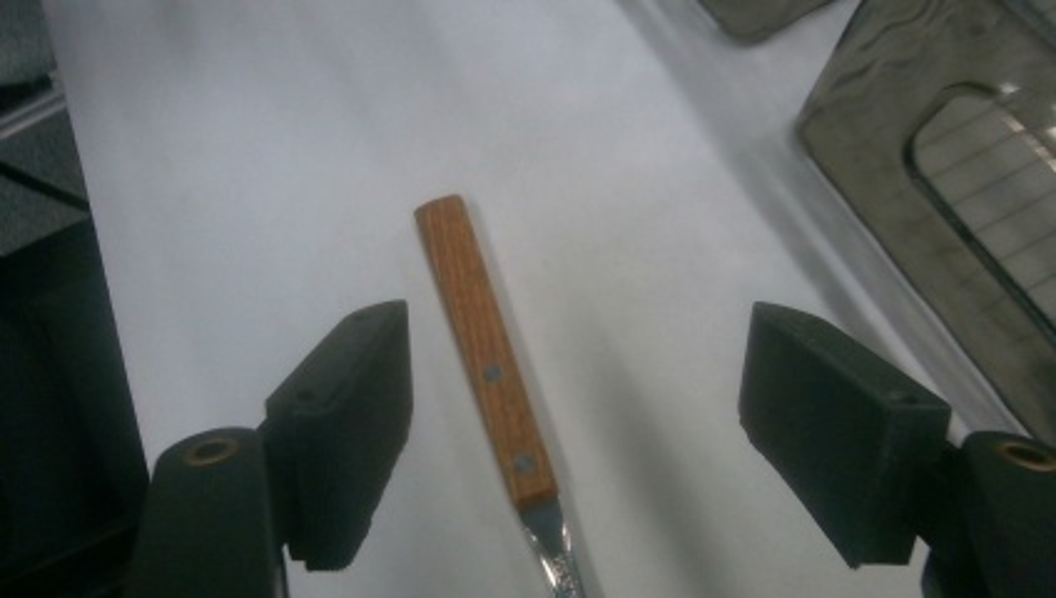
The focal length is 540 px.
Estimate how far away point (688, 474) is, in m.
0.152
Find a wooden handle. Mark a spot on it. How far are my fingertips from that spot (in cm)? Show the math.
Where the fingertips would meet: at (569, 340), depth ≈ 11.2 cm
Wooden handle: at (444, 225), depth ≈ 17.2 cm
Ahead = object depth - fingertip depth = 17.2 - 11.2 = 6.0 cm
Right of the fingertips ≈ -3.5 cm
Down from the fingertips ≈ -3.2 cm
Total distance = √(ahead² + right² + down²) = √(6.0² + (-3.5)² + (-3.2)²) = 7.6 cm
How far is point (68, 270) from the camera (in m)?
0.283
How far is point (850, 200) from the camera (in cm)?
16.4
